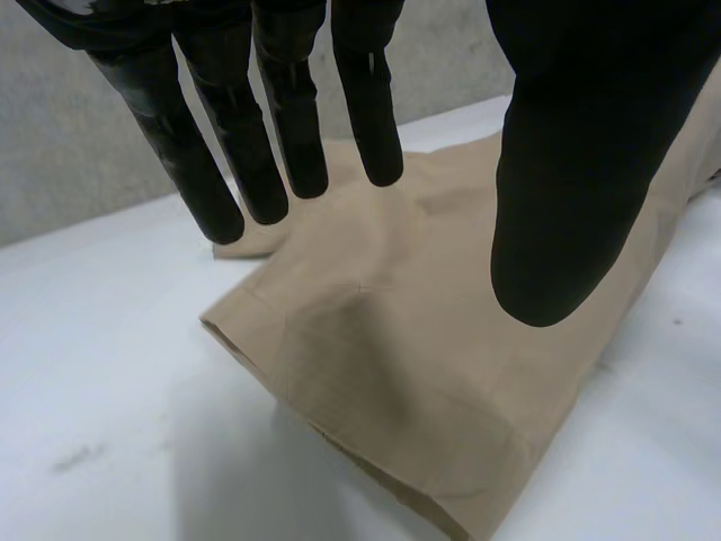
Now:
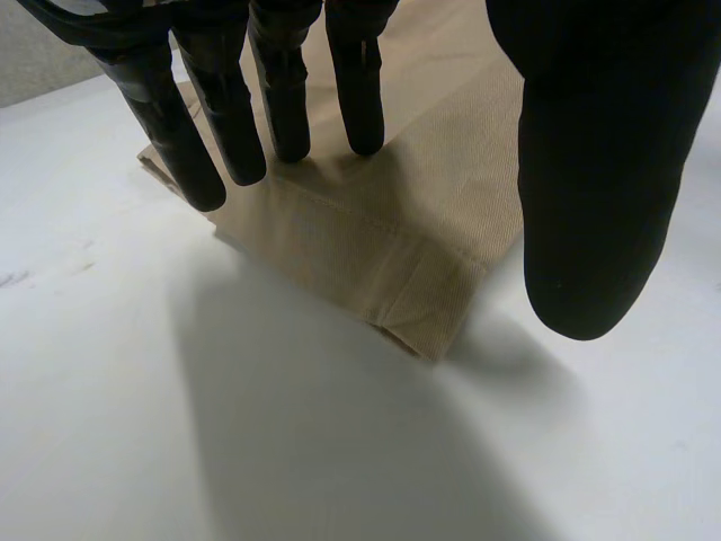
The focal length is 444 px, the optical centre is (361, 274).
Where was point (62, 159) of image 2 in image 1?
[119, 304]
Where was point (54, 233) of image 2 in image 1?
[124, 399]
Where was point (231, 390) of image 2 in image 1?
out of view
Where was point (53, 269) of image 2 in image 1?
[130, 445]
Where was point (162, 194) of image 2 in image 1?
[226, 360]
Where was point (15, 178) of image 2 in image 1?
[74, 323]
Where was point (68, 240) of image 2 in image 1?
[139, 409]
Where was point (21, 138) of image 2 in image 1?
[74, 272]
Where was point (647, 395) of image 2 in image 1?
out of view
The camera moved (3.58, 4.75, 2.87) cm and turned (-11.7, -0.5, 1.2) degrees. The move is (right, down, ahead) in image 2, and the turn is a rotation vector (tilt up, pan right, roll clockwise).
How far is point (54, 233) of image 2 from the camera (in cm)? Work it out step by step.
Match in image 1: (124, 399)
Lens distortion: small
Without the rotation = (124, 399) rotated by (11.7, 0.5, -1.2) degrees = (139, 310)
Disparity in x = 139 − 54 = 85 px
Pixels from centre = 139 − 361 = -222 px
Depth = (focal length × move right − pixels from centre × move ahead) / disparity = (444 × 3.58 − (-222) × 2.87) / 85 = (1589.52 − (-637.14)) / 85 = 2226.66 / 85 = 26.2 cm
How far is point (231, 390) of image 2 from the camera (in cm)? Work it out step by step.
Match in image 1: out of view, so can't triangulate
Depth by eye ≈ 14.7 cm
